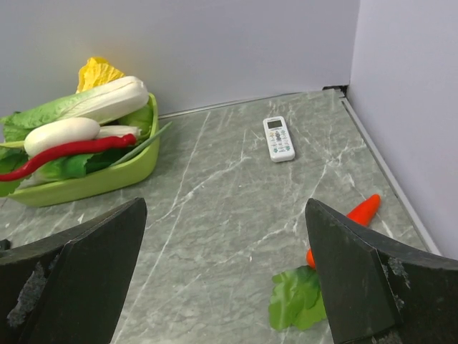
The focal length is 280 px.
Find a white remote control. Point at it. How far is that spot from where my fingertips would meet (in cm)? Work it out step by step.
Where the fingertips would meet: at (224, 205), depth ~ 14.9 cm
White remote control: at (277, 135), depth ~ 62.3 cm
Ahead = object depth - fingertip depth = 62.3 - 14.9 = 47.4 cm
Right of the fingertips ~ 10.1 cm
Down from the fingertips ~ -9.5 cm
Total distance = sqrt(ahead**2 + right**2 + down**2) = sqrt(47.4**2 + 10.1**2 + (-9.5)**2) = 49.4 cm
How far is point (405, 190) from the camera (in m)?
0.516
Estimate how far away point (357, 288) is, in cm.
8.6
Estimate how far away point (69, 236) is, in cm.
9.2
